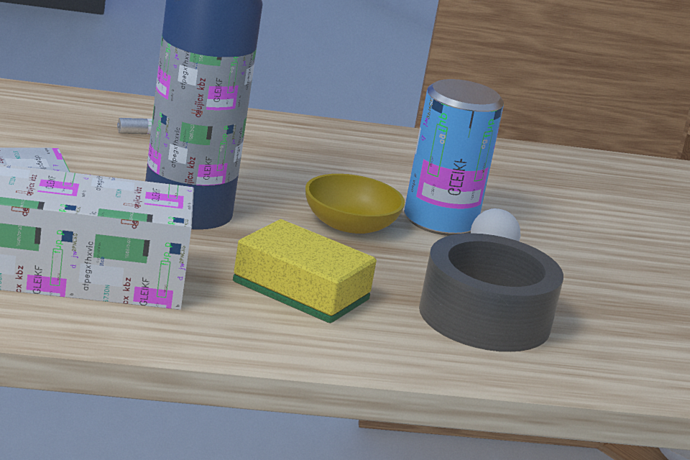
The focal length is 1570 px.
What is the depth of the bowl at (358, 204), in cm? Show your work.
Physical size ≈ 8.1 cm
Opposite edges: (305, 194), (400, 213)
Apparent size = √((400 - 305)² + (213 - 194)²) = 97 px
Depth = focal length × physical size / apparent size = 1570 × 8.1 / 97 = 131.1 cm
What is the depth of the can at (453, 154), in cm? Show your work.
Physical size ≈ 13.4 cm
Opposite edges: (438, 234), (468, 81)
Apparent size = √((468 - 438)² + (234 - 81)²) = 156 px
Depth = focal length × physical size / apparent size = 1570 × 13.4 / 156 = 134.9 cm
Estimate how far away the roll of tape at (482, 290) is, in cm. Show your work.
Physical size ≈ 10.2 cm
Opposite edges: (425, 278), (556, 306)
Apparent size = √((556 - 425)² + (306 - 278)²) = 134 px
Depth = focal length × physical size / apparent size = 1570 × 10.2 / 134 = 119.5 cm
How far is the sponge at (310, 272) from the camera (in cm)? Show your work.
Physical size ≈ 11.0 cm
Opposite edges: (238, 243), (369, 297)
Apparent size = √((369 - 238)² + (297 - 243)²) = 142 px
Depth = focal length × physical size / apparent size = 1570 × 11.0 / 142 = 121.6 cm
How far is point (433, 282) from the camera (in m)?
1.19
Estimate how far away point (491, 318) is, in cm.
116.9
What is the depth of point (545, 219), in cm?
142.3
